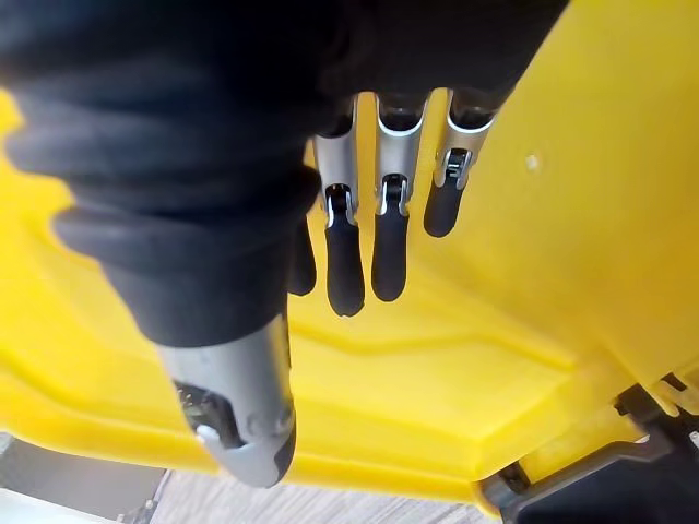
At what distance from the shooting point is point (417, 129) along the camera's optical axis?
0.373 ft

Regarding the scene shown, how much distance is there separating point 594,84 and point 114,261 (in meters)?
0.171

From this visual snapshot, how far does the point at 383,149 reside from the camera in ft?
0.395

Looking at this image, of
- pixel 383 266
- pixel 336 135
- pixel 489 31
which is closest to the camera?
pixel 489 31

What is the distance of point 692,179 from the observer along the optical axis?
145 millimetres

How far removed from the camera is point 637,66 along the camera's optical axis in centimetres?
12.5

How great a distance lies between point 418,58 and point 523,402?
223 millimetres

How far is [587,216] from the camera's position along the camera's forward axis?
15.5 centimetres

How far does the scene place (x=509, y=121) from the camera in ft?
0.440

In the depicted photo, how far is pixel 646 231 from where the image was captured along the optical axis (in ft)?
0.516

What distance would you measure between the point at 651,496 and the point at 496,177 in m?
0.180

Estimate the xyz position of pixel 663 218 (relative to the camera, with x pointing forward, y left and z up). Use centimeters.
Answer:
(15.4, -15.2, 2.6)

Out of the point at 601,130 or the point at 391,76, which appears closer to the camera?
the point at 391,76

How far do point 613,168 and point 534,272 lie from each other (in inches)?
2.19

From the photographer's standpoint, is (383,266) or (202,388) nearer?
(202,388)

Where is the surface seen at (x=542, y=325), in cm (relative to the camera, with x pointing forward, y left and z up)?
(18.6, -11.3, -2.9)

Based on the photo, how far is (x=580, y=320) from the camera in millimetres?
183

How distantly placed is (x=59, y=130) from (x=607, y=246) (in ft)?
0.675

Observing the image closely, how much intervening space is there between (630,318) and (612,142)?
93 millimetres

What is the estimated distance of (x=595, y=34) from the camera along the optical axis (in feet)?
0.396

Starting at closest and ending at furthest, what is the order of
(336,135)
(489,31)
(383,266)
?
(489,31)
(336,135)
(383,266)

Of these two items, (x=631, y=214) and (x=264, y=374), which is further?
(x=631, y=214)

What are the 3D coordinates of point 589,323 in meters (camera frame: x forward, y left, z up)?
(0.183, -0.138, -0.027)
